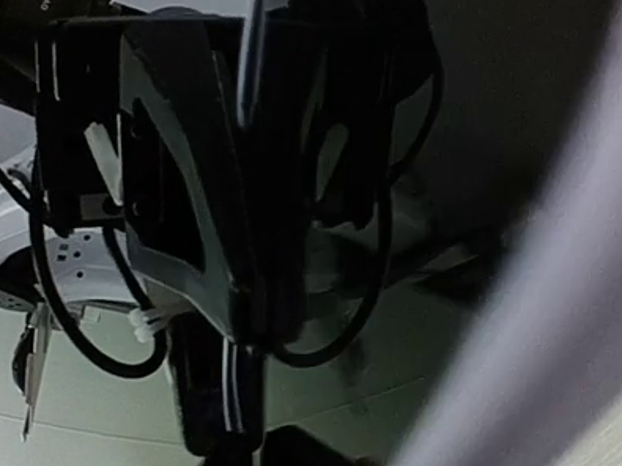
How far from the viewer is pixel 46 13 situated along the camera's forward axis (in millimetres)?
180

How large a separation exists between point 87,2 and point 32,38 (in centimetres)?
2.7

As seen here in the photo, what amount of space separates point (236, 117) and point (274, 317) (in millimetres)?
40

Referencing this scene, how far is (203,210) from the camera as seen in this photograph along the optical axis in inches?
3.56

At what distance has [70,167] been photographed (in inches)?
5.70

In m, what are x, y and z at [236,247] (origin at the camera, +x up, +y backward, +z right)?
(-0.002, -0.084, -0.012)

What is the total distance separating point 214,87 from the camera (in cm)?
10.3

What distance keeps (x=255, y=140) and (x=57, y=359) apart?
1531mm

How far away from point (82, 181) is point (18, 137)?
1.587ft

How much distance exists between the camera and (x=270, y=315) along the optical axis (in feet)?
0.27

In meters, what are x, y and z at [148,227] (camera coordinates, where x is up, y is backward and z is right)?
(0.001, -0.130, -0.040)

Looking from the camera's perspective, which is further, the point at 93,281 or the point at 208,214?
the point at 93,281

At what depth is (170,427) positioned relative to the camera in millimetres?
1679

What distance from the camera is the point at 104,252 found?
434 mm

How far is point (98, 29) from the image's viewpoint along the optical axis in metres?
0.12

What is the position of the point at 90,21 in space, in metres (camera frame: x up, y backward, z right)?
(0.051, -0.119, -0.055)

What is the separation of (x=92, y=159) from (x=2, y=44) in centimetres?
8.2

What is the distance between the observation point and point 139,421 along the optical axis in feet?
5.36

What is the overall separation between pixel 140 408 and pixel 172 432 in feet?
0.56

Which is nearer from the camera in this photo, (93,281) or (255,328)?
(255,328)
